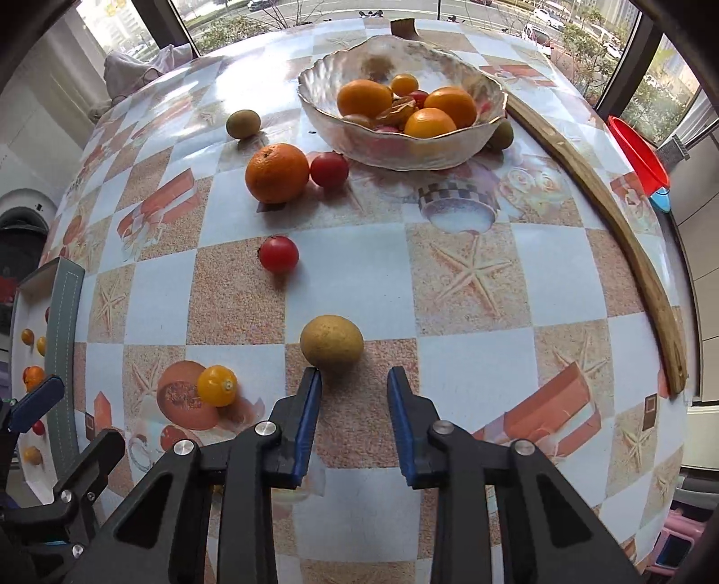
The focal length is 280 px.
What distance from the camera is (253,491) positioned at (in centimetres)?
5.3

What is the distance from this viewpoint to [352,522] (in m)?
0.111

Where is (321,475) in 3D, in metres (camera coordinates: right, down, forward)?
(-0.015, 0.084, 0.119)

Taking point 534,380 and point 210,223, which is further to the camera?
point 210,223

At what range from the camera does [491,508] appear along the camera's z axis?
0.339 feet

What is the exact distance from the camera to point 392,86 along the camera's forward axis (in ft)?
0.516

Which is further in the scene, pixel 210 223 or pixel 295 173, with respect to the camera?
pixel 210 223

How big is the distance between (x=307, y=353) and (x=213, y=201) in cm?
13.2

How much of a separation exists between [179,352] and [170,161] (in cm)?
18.0

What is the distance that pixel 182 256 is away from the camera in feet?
0.522

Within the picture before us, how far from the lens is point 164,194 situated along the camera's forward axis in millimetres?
178

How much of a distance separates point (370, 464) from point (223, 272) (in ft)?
0.440

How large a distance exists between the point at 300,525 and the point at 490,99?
11.00 inches

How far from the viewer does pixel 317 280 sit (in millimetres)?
144

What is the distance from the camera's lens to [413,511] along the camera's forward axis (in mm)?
109

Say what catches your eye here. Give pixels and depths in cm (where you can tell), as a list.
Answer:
- red basin [637,155]
- brownish round fruit [331,343]: 11.4 cm
- curved wooden strip [629,234]
- glass bowl [487,90]
- green-brown fruit [243,123]: 16.4 cm
- yellow tomato [217,385]: 12.2 cm

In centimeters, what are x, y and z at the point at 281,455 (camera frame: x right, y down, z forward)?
(-2.1, 4.3, 7.0)
